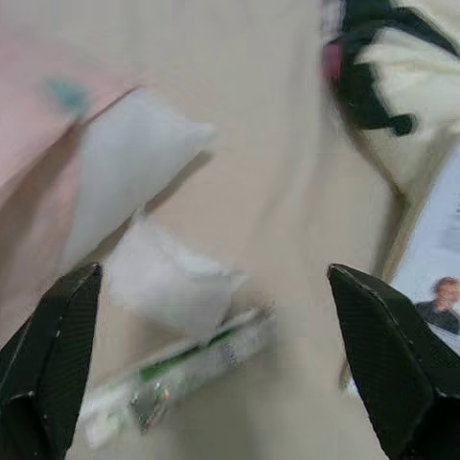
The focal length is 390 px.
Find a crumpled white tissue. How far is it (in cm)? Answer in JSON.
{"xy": [172, 279], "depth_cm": 28.9}
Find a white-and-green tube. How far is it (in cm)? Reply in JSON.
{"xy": [186, 375], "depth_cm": 25.9}
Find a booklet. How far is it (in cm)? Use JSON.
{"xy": [453, 287], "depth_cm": 25.0}
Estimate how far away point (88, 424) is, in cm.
24.5
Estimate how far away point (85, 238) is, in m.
0.288
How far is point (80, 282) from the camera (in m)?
0.094
